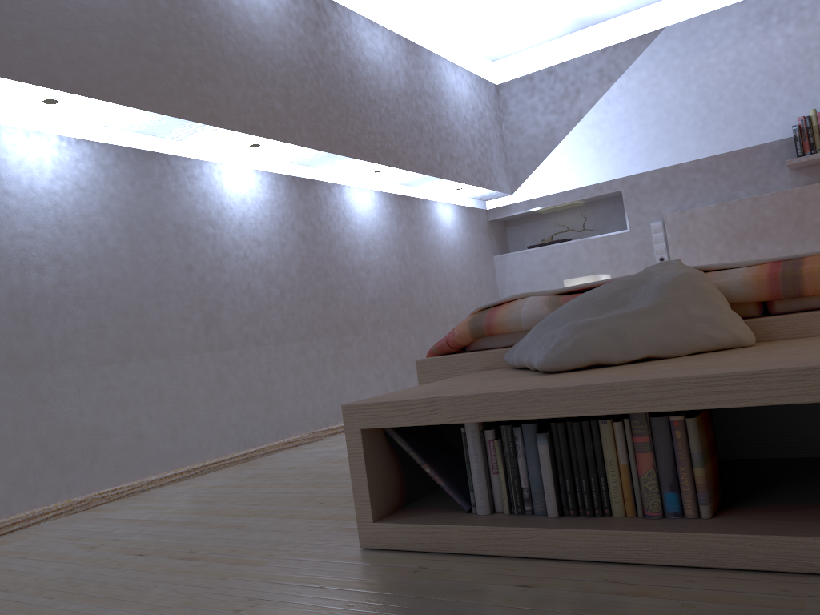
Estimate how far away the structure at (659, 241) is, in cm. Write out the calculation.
Edge pixels: (657, 221), (662, 261)
Actual size ≈ 26.8 cm
Size in the image = √((662 − 657)² + (261 − 221)²) = 40 px
Focal length ≈ 710 px
Distance = focal length × actual size ÷ size in the image = 710 × 26.8 ÷ 40 = 475.7 cm
